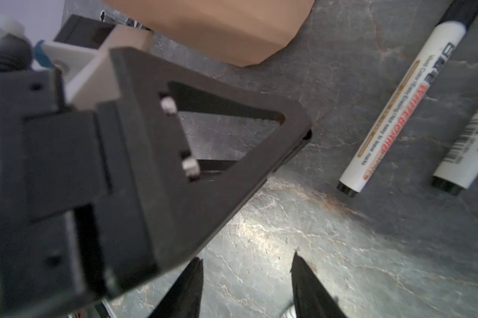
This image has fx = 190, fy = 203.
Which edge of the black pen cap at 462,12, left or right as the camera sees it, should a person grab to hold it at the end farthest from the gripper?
right
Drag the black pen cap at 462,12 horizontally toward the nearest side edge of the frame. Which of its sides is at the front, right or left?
right
